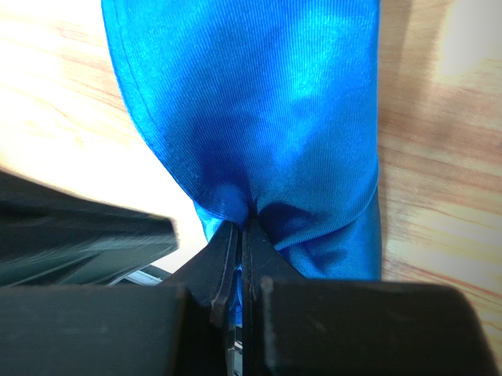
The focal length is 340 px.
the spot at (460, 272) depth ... 13.3 cm
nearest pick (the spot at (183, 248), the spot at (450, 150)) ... The spot at (450, 150)
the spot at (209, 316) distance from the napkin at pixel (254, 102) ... 7.9 cm
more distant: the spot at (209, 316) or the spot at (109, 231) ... The spot at (109, 231)
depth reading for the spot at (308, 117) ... 10.9 cm
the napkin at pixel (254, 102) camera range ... 11.0 cm
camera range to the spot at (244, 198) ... 12.6 cm
